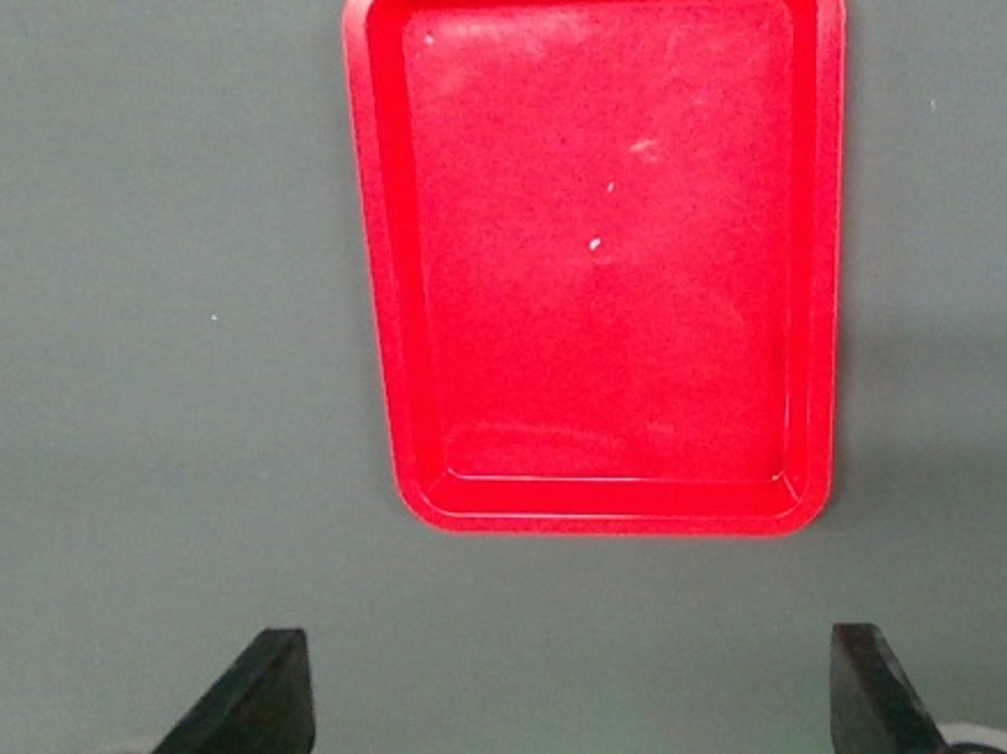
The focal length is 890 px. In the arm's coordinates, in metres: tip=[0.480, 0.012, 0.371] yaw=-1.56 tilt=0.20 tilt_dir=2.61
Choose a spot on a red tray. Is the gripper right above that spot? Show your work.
Red tray: at (601, 132)
Where the gripper would land: (678, 288)
Error right in the image ≈ -0.043 m
Error up in the image ≈ 0.090 m
Image right, in the arm's axes = (cos(yaw), sin(yaw)) = (cos(-1.56), sin(-1.56)) = (0.011, -1.000)
Image up, in the arm's axes = (-sin(yaw), cos(yaw)) = (1.000, 0.011)
Move = error right × image right + error up × image up = -0.043 × (0.011, -1.000) + 0.090 × (1.000, 0.011) = (0.090, 0.044) m
Goal = tip + move = (0.480, 0.012) + (0.090, 0.044) = (0.570, 0.056) m
Distance to move = √(0.090² + 0.044²) = 0.100 m
Lined up (within 0.02 m)? 0.100 ≥ 0.02, so no
